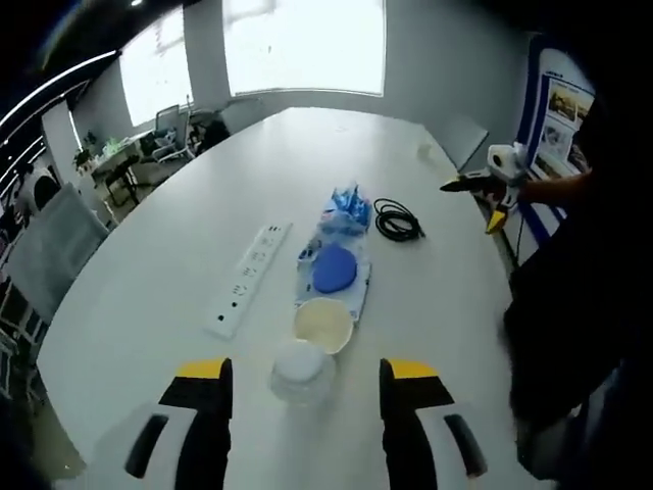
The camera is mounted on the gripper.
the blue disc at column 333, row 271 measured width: 8 cm
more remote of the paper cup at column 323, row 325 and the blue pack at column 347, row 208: The blue pack
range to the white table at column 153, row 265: 44 cm
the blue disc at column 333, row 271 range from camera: 39 cm
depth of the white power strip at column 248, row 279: 40 cm
